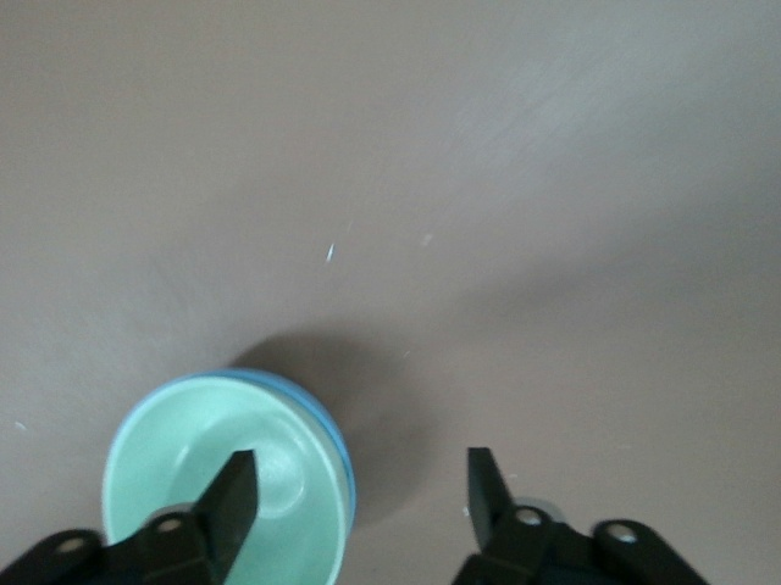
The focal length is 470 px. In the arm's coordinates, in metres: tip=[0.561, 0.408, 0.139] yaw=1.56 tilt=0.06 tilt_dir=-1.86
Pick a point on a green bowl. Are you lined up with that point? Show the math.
Green bowl: pixel (283, 519)
Spot straight below the gripper: (386, 371)
Gap right in the picture ≈ -0.061 m
Gap up in the picture ≈ -0.085 m
Picture right, in the arm's axes = (cos(yaw), sin(yaw)) = (cos(1.56), sin(1.56)) = (0.011, 1.000)
Picture up, in the arm's axes = (-sin(yaw), cos(yaw)) = (-1.000, 0.011)
Move = gap right × picture right + gap up × picture up = -0.061 × (0.011, 1.000) + (-0.085) × (-1.000, 0.011) = (0.084, -0.062) m
Goal = tip + move = (0.561, 0.408) + (0.084, -0.062) = (0.645, 0.346) m
Distance to move = √(0.084² + (-0.062)²) = 0.104 m
Lined up (within 0.02 m)? 0.104 ≥ 0.02, so no
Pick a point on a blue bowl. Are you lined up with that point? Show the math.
Blue bowl: pixel (338, 444)
Spot straight below the gripper: (386, 371)
Gap right in the picture ≈ -0.024 m
Gap up in the picture ≈ -0.028 m
Picture right, in the arm's axes = (cos(yaw), sin(yaw)) = (cos(1.56), sin(1.56)) = (0.011, 1.000)
Picture up, in the arm's axes = (-sin(yaw), cos(yaw)) = (-1.000, 0.011)
Move = gap right × picture right + gap up × picture up = -0.024 × (0.011, 1.000) + (-0.028) × (-1.000, 0.011) = (0.028, -0.024) m
Goal = tip + move = (0.561, 0.408) + (0.028, -0.024) = (0.589, 0.384) m
Distance to move = √(0.028² + (-0.024)²) = 0.037 m
Lined up (within 0.02 m)? 0.037 ≥ 0.02, so no
